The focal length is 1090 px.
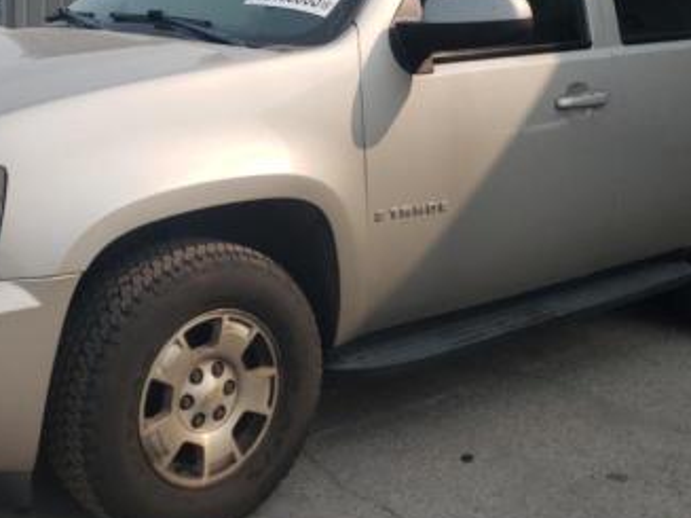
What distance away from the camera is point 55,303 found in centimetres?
261

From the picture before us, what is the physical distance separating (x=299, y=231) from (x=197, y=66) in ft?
1.92

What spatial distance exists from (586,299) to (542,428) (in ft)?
1.74

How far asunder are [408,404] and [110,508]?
1.52 metres

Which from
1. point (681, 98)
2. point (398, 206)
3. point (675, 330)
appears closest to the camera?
point (398, 206)

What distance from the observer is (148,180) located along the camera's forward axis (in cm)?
274

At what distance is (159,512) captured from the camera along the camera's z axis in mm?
2936

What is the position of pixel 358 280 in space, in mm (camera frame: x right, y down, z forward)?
(36, 63, 3337)

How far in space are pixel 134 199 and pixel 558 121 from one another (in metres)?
1.74

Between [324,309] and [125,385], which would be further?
[324,309]

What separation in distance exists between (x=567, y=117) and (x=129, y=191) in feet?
5.88

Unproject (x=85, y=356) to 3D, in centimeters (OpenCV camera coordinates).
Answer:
(-65, 24, 272)

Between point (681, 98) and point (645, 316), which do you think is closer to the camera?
point (681, 98)

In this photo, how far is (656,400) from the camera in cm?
432

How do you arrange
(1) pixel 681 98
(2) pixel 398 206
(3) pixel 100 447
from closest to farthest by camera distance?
(3) pixel 100 447 < (2) pixel 398 206 < (1) pixel 681 98

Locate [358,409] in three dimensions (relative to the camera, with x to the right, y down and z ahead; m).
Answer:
(0.04, 0.55, 4.07)

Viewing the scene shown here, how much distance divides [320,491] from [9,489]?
1.04 meters

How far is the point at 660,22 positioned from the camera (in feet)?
14.2

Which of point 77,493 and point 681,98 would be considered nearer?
point 77,493

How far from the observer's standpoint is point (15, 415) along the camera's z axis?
104 inches

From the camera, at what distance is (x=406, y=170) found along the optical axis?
11.1 ft

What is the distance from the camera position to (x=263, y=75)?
9.95 ft

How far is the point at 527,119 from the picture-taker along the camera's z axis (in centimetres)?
373
